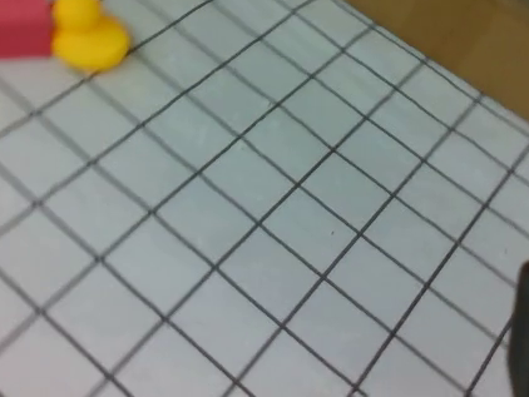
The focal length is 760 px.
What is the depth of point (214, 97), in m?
0.49
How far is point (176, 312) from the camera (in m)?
0.39
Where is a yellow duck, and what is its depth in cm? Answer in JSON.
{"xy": [90, 40], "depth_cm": 46.7}
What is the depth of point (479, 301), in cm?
43.5
